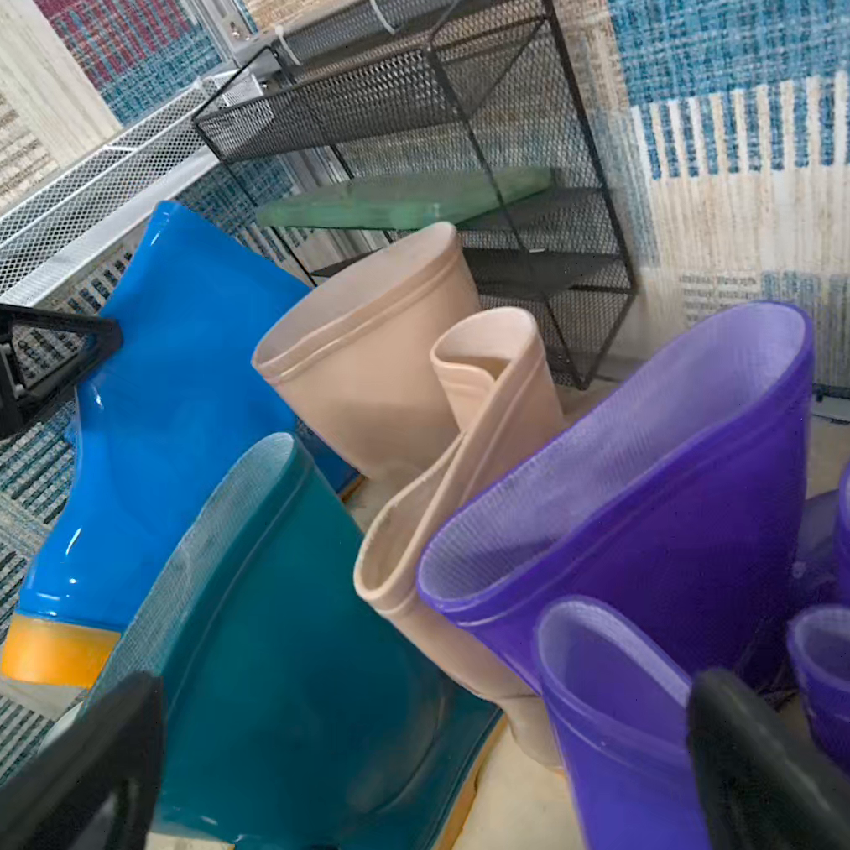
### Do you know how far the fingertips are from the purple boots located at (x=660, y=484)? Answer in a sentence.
The gap between the jaw tips and the purple boots located at (x=660, y=484) is about 133 mm.

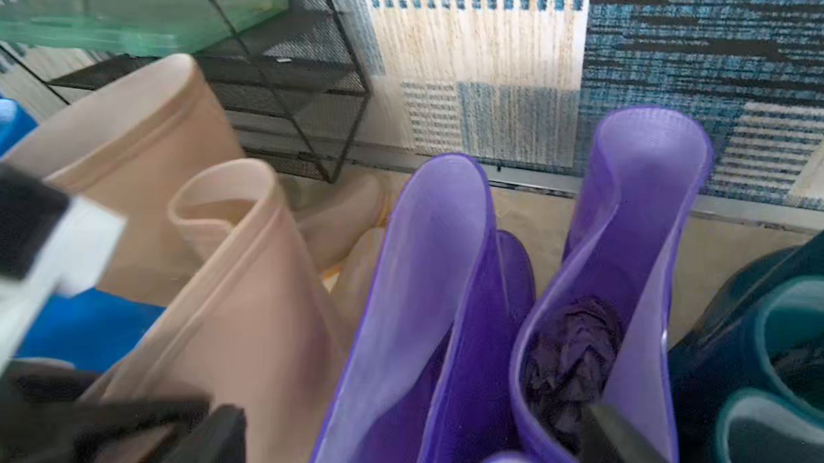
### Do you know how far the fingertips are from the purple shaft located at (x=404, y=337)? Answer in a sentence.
The gap between the jaw tips and the purple shaft located at (x=404, y=337) is about 115 mm.

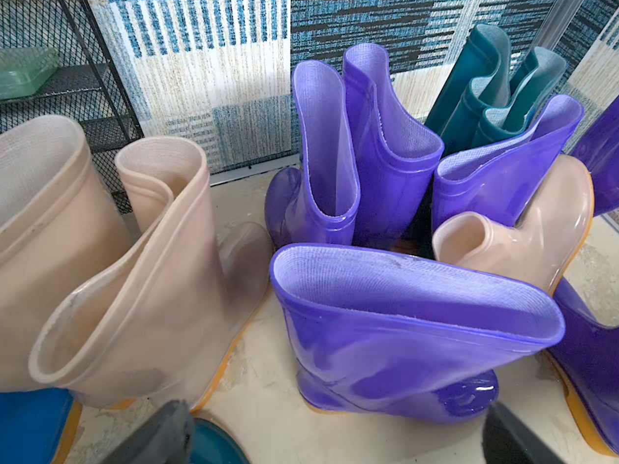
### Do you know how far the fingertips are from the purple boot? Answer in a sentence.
The gap between the jaw tips and the purple boot is about 92 mm.

